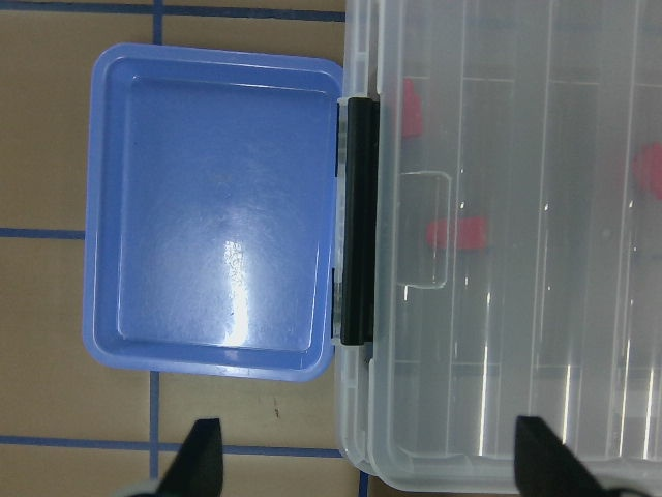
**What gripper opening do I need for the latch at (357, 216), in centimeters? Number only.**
2.8

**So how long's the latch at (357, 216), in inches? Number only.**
6.9

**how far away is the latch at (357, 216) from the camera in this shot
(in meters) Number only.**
0.340

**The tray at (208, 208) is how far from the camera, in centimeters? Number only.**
51.3

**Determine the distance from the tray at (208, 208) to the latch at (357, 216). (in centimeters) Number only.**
23.1

